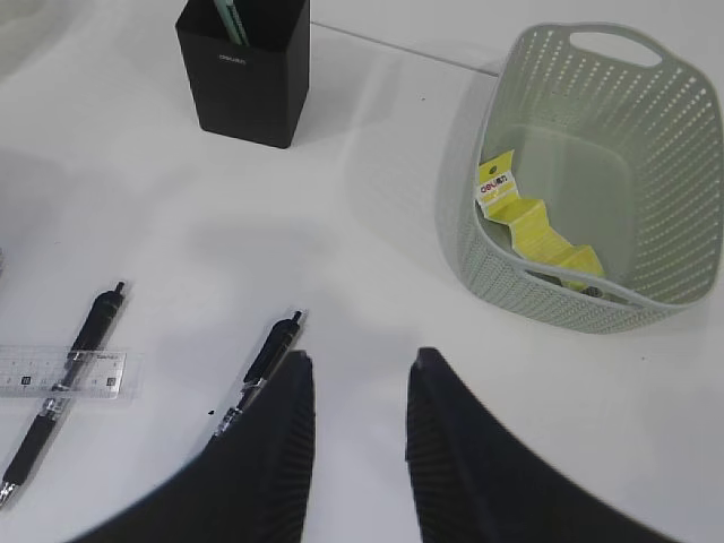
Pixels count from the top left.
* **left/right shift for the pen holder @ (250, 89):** left by 7.0 cm
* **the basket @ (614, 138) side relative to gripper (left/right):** right
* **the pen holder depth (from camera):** 39.4 cm
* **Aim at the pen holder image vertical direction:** up
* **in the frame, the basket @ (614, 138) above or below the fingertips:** above
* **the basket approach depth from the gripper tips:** 35.5 cm
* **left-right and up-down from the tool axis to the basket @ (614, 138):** right by 21.9 cm; down by 3.5 cm
